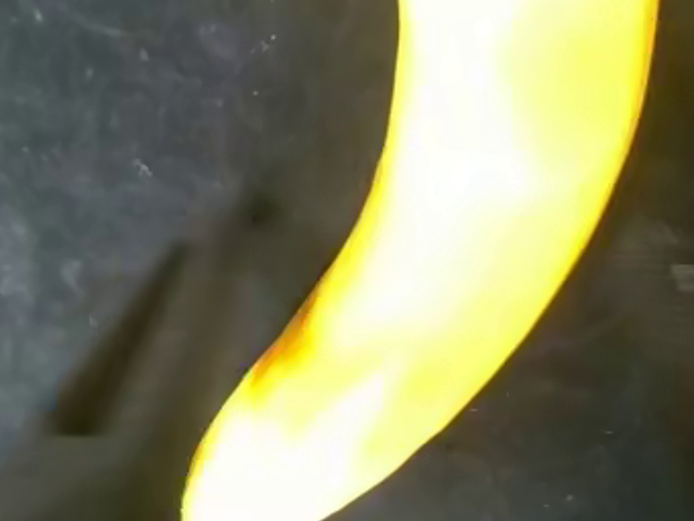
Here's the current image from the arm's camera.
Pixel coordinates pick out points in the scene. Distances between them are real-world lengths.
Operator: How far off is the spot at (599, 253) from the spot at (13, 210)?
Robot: 11.6 centimeters
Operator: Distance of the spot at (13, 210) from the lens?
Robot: 13.5 centimeters
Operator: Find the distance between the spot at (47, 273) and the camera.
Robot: 14.3 centimeters
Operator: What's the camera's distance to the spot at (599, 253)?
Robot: 12.4 centimeters
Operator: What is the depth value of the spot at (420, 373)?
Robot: 12.7 centimeters
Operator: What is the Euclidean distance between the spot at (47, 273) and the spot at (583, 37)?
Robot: 11.5 centimeters
